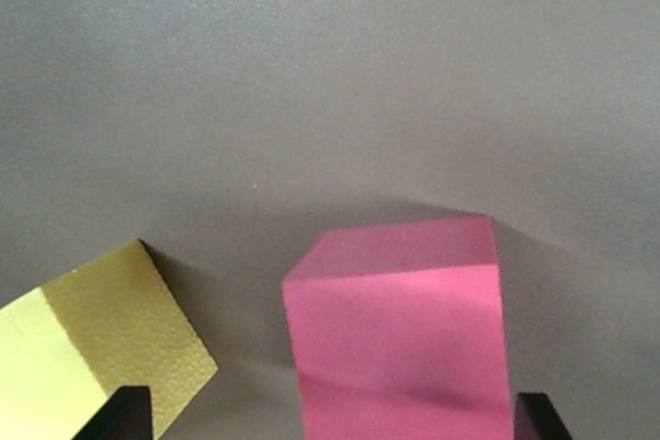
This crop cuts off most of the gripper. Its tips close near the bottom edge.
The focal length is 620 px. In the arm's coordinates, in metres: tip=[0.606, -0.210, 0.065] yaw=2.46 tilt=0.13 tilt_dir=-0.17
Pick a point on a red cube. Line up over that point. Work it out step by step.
Red cube: at (400, 341)
Where the gripper would land: (341, 402)
Error right in the image ~ 0.017 m
Error up in the image ~ 0.019 m
Image right, in the arm's axes = (cos(yaw), sin(yaw)) = (cos(2.46), sin(2.46)) = (-0.777, 0.630)
Image up, in the arm's axes = (-sin(yaw), cos(yaw)) = (-0.630, -0.777)
Move = error right * image right + error up * image up = 0.017 * (-0.777, 0.630) + 0.019 * (-0.630, -0.777) = (-0.025, -0.004) m
New position = tip + move = (0.606, -0.210) + (-0.025, -0.004) = (0.581, -0.214) m
Distance to move = sqrt((-0.025)**2 + (-0.004)**2) = 0.025 m
Lined up before the move (within 0.02 m)? 0.025 >= 0.02, so no
